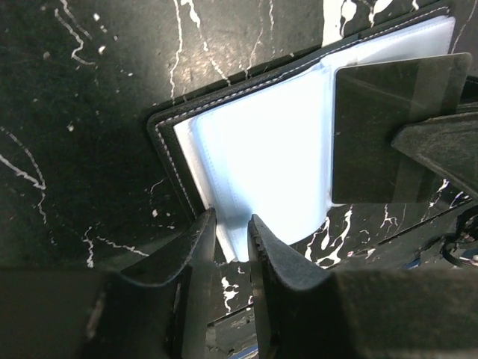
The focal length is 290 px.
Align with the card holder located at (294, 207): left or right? right
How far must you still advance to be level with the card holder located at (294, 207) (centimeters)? 1.5 cm
